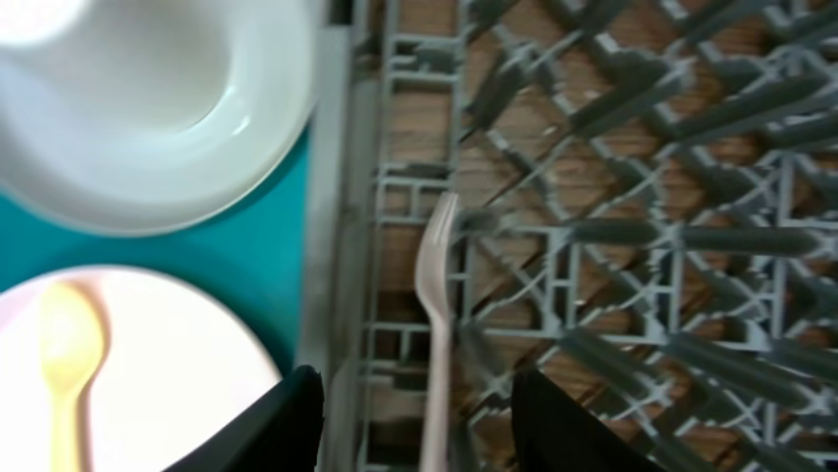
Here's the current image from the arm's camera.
From the tips of the fingers, how far forward along the approach axis is the yellow spoon at (71, 329), in millimetres? Answer in a sentence.
The axial distance from the jaws to the yellow spoon at (71, 329) is 98mm.
From the tips of the fingers, how far forward along the approach axis is the white plastic fork at (432, 281), in millimetres? Answer in a sentence.
The axial distance from the jaws to the white plastic fork at (432, 281) is 91mm.
From the tips of the fingers, how far forward along the approach axis is the white plate at (187, 371), in millimetres? Answer in a sentence.
The axial distance from the jaws to the white plate at (187, 371) is 95mm.
